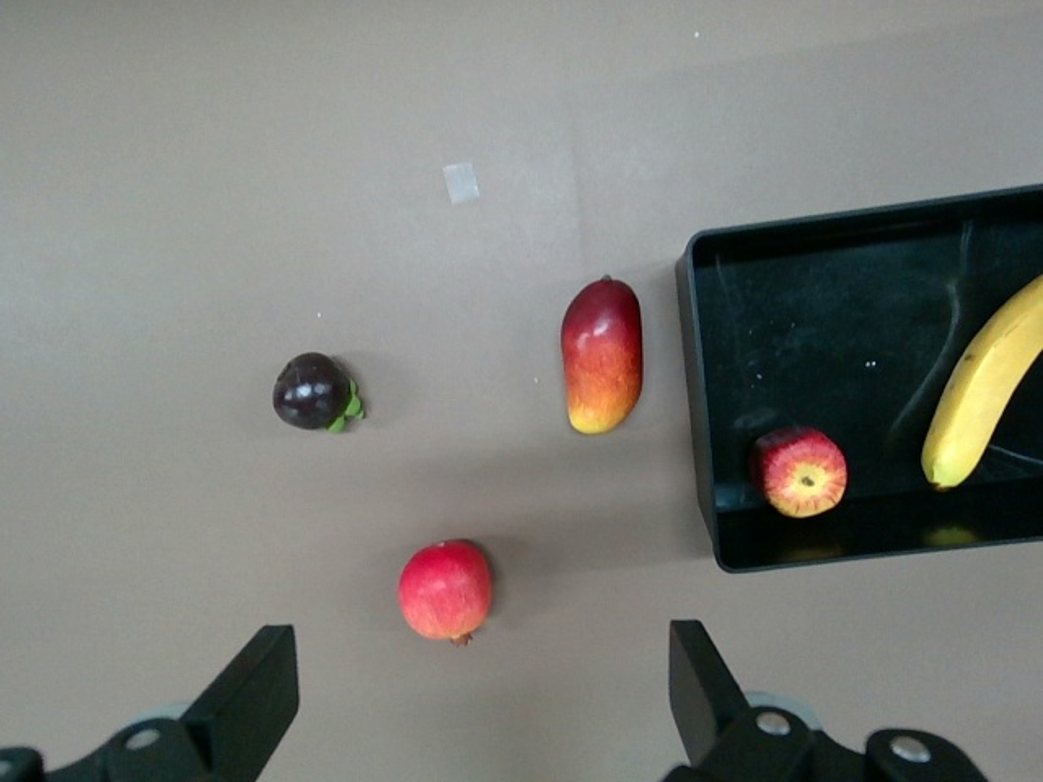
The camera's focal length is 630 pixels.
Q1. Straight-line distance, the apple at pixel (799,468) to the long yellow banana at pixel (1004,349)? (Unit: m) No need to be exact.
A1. 0.18 meters

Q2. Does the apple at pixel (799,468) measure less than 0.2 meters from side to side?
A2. yes

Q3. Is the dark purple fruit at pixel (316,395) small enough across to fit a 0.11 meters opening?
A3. yes

